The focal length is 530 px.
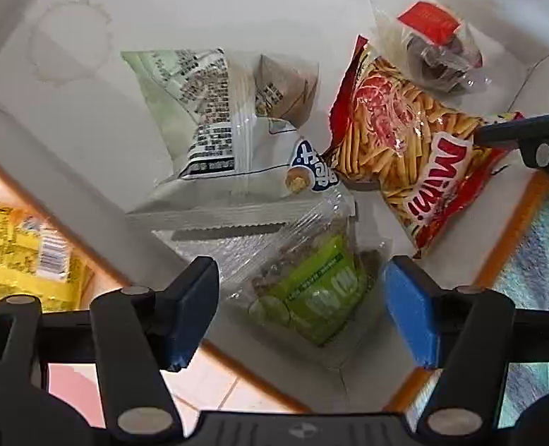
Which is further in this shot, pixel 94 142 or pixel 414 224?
pixel 94 142

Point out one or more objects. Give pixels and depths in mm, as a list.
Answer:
- red Mimi stick-snack bag (399, 130): 233 mm
- red label (430, 19): 246 mm
- yellow packet (17, 257): 280 mm
- white-green bag (201, 109): 236 mm
- green packet (314, 293): 235 mm

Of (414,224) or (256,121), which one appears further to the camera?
(414,224)

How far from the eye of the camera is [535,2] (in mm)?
231

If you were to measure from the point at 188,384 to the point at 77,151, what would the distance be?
0.15m

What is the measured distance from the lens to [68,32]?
11.82 inches

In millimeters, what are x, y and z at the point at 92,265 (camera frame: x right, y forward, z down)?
(-61, 169, 16)

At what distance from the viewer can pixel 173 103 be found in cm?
25.0

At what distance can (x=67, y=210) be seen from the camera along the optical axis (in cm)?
20.9

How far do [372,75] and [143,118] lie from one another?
137 mm

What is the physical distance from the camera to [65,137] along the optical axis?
29.8 centimetres

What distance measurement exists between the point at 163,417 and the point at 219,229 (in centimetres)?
18.0

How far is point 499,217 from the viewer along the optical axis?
194mm

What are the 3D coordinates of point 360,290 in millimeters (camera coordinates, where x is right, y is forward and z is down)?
(39, 240, 32)

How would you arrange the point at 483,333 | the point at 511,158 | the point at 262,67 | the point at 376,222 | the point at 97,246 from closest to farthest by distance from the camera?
the point at 483,333, the point at 97,246, the point at 511,158, the point at 262,67, the point at 376,222

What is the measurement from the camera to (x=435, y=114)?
0.23 metres

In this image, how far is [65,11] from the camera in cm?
30.1

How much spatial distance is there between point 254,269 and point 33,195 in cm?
10.7
